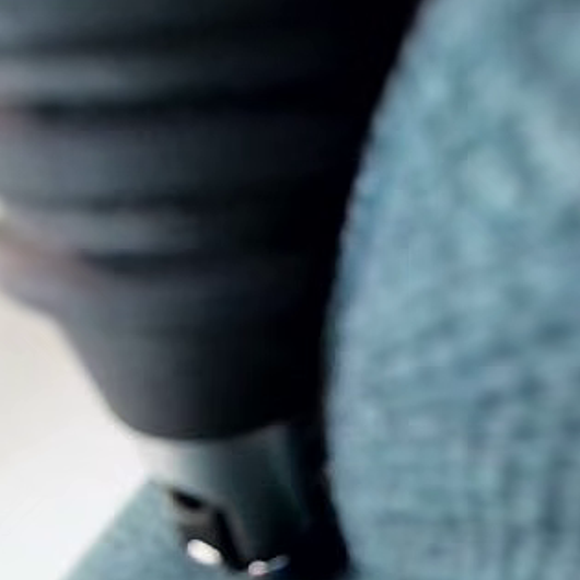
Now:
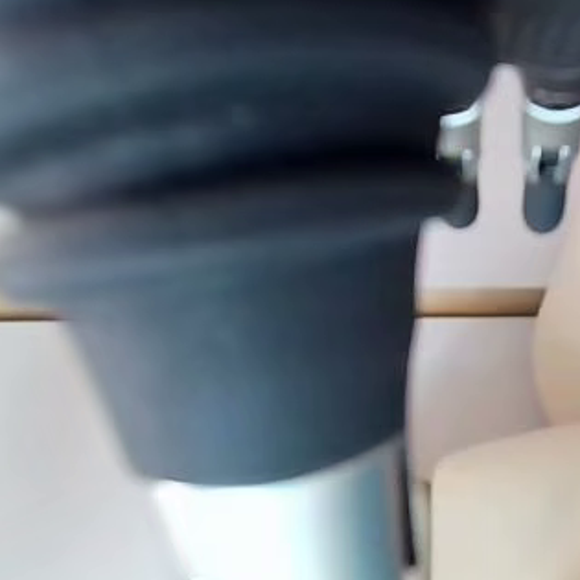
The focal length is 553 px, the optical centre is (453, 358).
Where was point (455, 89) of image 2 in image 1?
on the gripper
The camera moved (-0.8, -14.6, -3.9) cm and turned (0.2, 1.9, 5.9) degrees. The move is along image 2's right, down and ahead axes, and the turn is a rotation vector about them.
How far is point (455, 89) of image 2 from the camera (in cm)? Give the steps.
Match in image 1: it moves with the camera, so can't triangulate
Depth ≈ 6.6 cm
